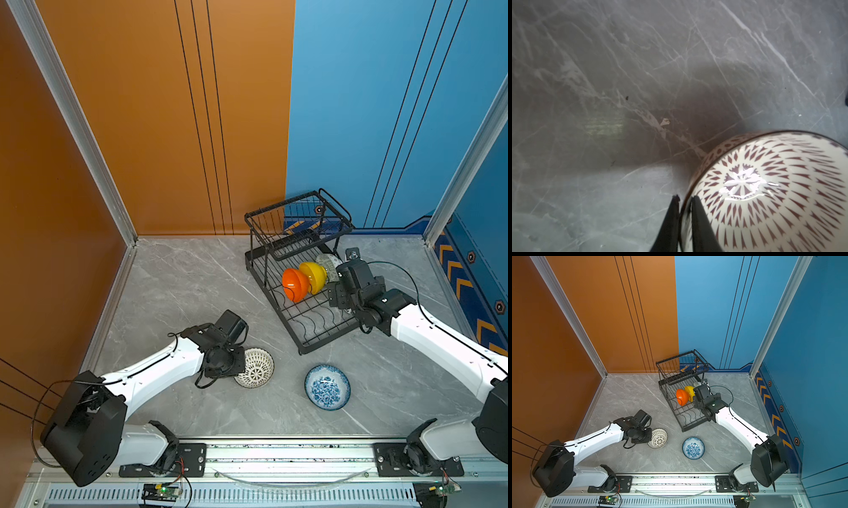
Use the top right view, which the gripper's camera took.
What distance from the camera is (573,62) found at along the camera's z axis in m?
0.09

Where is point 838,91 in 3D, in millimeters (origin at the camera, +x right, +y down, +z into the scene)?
(164, -34, 137)

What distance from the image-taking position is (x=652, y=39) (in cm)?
9.8

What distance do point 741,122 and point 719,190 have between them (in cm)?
6.1

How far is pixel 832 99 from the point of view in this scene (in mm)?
139

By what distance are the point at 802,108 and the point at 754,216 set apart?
109 mm

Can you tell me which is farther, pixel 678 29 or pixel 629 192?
pixel 629 192

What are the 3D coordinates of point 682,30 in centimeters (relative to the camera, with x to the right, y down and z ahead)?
(0.2, -6.4, 9.9)

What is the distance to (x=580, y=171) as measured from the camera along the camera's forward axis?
11.5cm

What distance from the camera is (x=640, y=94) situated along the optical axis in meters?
0.11

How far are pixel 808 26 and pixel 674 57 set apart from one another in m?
0.12

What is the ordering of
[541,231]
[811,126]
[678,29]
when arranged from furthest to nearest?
[811,126]
[541,231]
[678,29]

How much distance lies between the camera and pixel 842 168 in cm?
9.1

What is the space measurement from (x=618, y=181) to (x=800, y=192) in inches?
6.08

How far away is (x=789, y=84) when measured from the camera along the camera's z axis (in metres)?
0.12

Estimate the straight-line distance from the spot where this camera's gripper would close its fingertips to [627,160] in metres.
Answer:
0.06

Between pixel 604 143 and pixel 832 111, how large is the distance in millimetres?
226

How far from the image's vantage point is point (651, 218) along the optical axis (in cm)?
13.9

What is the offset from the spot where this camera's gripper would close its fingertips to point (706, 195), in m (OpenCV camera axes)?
(0.019, 0.007, 0.026)

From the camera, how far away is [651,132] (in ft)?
0.38

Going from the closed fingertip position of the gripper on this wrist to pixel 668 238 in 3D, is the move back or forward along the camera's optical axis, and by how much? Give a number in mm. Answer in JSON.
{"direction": "back", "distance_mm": 34}

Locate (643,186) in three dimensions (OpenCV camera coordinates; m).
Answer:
(-0.032, 0.051, 0.128)

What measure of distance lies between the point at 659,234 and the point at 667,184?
2.63 inches

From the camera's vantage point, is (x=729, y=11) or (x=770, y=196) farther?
(x=770, y=196)

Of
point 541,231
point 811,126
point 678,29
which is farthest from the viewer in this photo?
point 811,126

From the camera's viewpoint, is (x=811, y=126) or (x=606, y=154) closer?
(x=606, y=154)

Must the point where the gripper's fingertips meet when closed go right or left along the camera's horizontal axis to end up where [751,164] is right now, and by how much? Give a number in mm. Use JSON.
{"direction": "right", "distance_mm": 58}
